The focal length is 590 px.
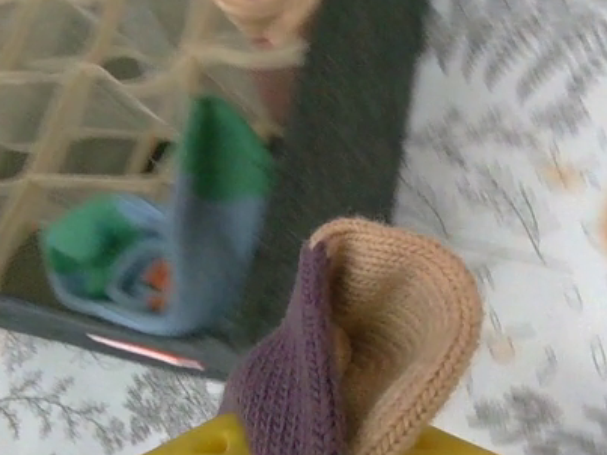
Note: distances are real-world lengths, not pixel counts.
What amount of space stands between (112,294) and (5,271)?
0.102m

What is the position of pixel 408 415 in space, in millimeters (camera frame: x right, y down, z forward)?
(13, 23, 71)

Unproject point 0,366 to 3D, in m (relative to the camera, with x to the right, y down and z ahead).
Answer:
(-0.186, 0.085, 0.358)

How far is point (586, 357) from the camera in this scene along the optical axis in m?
0.217

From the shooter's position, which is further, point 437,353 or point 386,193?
point 386,193

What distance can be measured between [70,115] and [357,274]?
0.245m

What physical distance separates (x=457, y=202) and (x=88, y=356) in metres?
0.217

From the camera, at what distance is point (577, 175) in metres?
0.244

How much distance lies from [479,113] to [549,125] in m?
0.032

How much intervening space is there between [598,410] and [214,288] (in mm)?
145

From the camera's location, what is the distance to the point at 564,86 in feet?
0.861

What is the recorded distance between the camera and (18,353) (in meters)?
0.356

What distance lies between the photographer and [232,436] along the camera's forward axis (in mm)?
83

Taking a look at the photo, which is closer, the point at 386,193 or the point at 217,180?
the point at 217,180

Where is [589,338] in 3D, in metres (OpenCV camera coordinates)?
(0.107, 0.041, 0.219)

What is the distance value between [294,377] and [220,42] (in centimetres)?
20.4

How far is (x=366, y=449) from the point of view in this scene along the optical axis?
7.0 cm

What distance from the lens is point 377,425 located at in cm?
7.1

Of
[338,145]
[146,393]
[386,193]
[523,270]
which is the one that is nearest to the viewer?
[338,145]

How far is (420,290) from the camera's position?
8.4 cm

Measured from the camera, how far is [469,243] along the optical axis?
0.835ft

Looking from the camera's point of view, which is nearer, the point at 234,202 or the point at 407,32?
the point at 234,202

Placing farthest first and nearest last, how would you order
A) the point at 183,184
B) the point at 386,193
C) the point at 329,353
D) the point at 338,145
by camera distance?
1. the point at 386,193
2. the point at 338,145
3. the point at 183,184
4. the point at 329,353
